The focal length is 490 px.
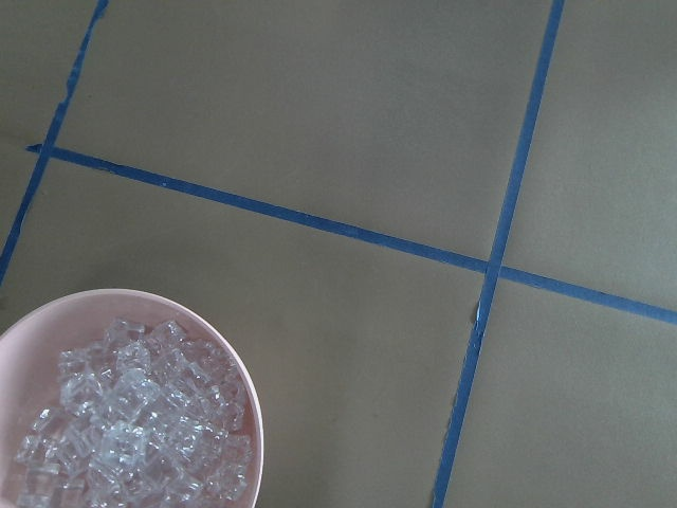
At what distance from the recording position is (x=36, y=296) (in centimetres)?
41.6

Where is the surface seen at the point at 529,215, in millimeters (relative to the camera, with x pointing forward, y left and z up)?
(411, -159, 31)

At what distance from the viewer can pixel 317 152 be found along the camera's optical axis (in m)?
0.425

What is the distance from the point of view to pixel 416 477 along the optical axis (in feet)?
1.259

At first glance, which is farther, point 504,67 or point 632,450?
point 504,67

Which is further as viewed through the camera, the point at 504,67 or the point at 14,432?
the point at 504,67

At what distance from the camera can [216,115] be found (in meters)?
0.434

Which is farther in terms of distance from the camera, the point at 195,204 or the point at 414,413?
the point at 195,204

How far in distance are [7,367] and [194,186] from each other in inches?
7.56

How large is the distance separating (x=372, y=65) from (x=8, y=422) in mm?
402

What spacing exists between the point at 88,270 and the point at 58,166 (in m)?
0.098

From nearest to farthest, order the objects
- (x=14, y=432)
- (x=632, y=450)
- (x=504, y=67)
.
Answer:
(x=14, y=432)
(x=632, y=450)
(x=504, y=67)

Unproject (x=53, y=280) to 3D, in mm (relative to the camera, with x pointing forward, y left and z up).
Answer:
(418, 245, -24)

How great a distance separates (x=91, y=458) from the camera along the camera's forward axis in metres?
0.351

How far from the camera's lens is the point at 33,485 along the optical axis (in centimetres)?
34.8

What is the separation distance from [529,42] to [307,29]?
0.198 m

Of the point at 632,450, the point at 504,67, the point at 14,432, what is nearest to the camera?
the point at 14,432

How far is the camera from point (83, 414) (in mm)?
355

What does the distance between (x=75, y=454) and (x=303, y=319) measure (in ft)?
0.631

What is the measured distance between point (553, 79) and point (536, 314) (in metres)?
0.206

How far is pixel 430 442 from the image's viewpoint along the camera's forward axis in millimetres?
387

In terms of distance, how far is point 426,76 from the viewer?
43.2cm

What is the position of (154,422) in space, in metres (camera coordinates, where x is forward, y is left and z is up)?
(0.349, 0.132, -0.122)
